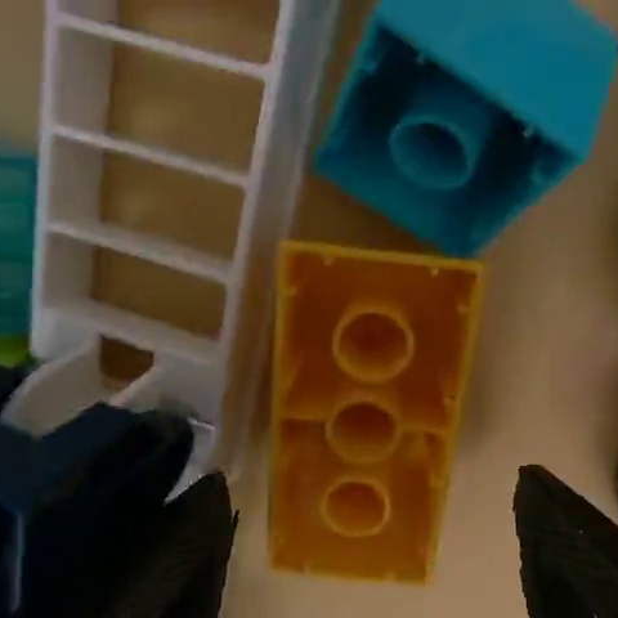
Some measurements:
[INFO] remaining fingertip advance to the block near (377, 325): 0.3 inches
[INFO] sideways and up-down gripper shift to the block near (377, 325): Right 0.0 inches; up 1.3 inches
